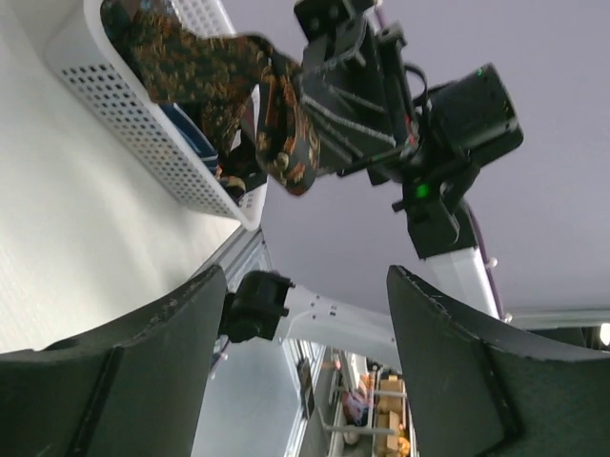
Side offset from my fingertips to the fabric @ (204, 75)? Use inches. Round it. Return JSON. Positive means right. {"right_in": -3}
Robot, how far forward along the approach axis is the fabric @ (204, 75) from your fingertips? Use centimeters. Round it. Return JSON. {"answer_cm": 23}
